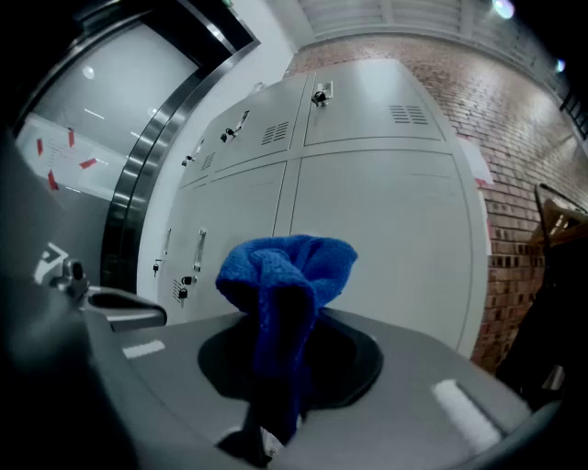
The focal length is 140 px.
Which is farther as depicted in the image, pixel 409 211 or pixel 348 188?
pixel 348 188

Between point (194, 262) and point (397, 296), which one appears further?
point (194, 262)

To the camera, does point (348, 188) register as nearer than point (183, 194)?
Yes

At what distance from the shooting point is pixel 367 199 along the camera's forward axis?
0.175m

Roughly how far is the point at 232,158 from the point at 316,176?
10.71 inches

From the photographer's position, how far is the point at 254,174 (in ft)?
0.924

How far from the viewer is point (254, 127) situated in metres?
0.340

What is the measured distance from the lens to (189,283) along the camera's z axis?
29.1 centimetres

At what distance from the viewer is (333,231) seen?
0.611 feet

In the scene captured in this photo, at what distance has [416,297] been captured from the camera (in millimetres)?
125

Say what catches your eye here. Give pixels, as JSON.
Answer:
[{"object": "blue cloth", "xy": [284, 295]}]

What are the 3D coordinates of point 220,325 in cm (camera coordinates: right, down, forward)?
(-4.3, 5.2, 6.6)

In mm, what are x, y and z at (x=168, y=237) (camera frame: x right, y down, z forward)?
(-510, 11, 445)

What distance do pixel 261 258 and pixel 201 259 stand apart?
31.4 centimetres

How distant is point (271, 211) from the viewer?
239 millimetres

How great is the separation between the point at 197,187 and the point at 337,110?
465mm

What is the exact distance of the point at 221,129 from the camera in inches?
17.81

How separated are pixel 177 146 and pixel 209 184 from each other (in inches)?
18.49
